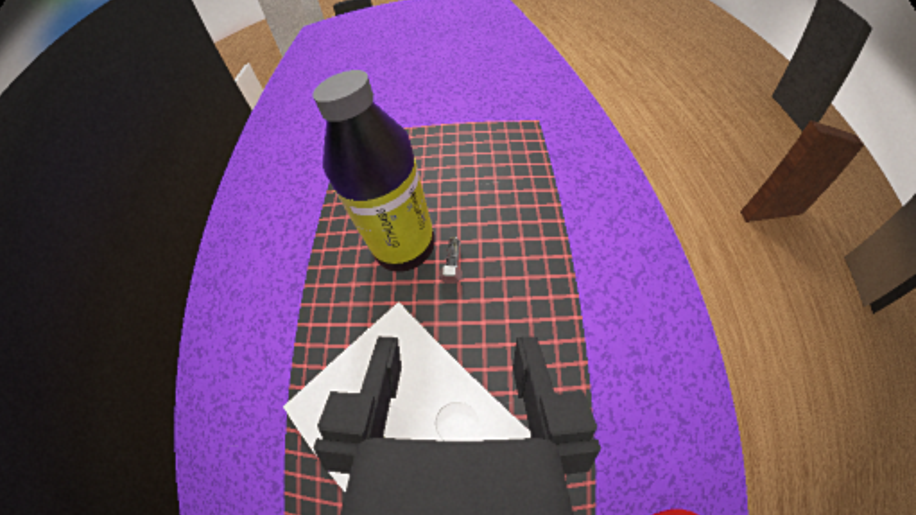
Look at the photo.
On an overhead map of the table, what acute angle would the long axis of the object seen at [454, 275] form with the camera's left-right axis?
Approximately 84 degrees.
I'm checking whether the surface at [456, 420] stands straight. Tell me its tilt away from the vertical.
Approximately 90 degrees.
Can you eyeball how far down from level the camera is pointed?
Approximately 61 degrees.
